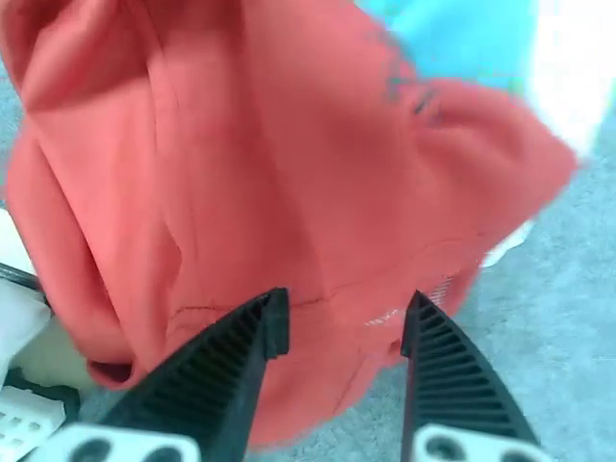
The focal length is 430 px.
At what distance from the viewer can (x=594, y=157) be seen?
237 millimetres

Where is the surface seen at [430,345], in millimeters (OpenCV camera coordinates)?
(27, 28, 105)

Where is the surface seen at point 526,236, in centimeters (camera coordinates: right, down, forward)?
(11.2, 0.3, 23.5)

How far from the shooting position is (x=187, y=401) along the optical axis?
0.285ft

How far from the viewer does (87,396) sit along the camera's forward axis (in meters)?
0.210

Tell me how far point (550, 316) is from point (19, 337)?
0.260m

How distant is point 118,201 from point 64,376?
3.96 inches

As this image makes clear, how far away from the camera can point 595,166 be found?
0.237 m

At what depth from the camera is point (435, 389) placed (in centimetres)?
9.1

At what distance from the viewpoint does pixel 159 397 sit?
85 mm

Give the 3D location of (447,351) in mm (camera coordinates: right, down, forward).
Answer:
(30, 28, 102)

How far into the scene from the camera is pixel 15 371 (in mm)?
204

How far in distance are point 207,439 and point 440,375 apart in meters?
0.050

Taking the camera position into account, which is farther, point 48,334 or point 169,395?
point 48,334

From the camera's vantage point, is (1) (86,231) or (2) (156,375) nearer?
(2) (156,375)

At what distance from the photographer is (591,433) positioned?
0.250 metres

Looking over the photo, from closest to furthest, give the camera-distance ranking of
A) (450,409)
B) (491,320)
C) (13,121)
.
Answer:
(450,409)
(13,121)
(491,320)

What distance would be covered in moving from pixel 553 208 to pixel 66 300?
238 millimetres

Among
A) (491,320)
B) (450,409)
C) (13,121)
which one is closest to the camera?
(450,409)

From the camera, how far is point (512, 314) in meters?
0.237

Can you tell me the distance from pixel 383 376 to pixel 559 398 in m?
0.104

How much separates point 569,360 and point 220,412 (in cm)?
22.8

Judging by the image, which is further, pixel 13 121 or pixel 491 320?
pixel 491 320
